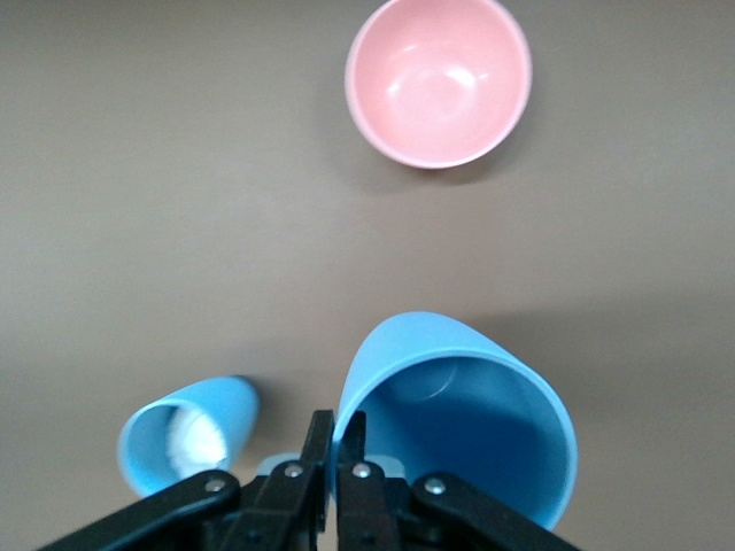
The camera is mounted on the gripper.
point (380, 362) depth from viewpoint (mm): 148
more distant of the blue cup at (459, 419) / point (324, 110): point (324, 110)
